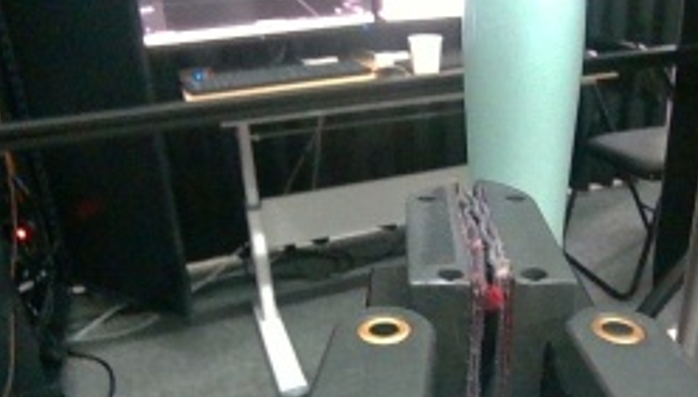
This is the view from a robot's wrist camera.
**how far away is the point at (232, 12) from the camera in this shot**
5.0 ft, roughly.

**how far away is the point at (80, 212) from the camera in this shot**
6.2 ft, roughly.

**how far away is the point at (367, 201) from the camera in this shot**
5.8 ft, roughly.

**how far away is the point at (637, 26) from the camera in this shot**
7.6 ft, roughly.

